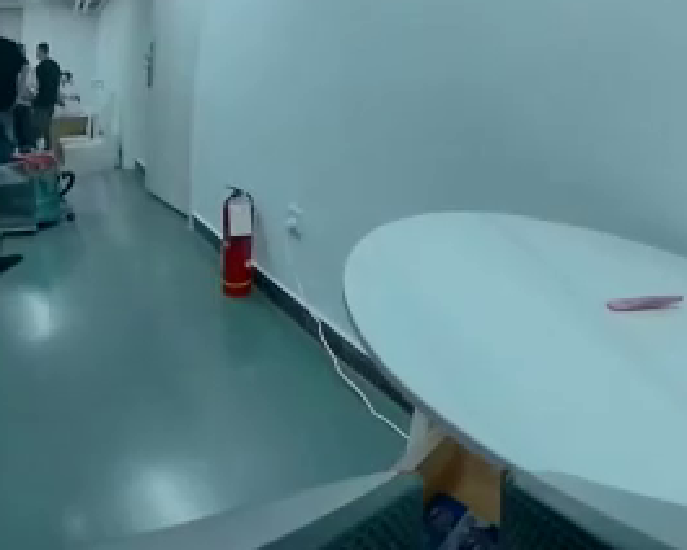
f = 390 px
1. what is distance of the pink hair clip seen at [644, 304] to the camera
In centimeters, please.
31.1 centimeters
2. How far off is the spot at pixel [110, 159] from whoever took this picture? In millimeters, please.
4476 millimeters
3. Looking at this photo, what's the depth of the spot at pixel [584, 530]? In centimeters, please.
6.0 centimeters
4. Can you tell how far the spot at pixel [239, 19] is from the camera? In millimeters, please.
1774 millimeters
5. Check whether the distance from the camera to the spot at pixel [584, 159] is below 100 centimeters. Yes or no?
yes
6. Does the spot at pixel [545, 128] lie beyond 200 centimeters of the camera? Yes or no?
no
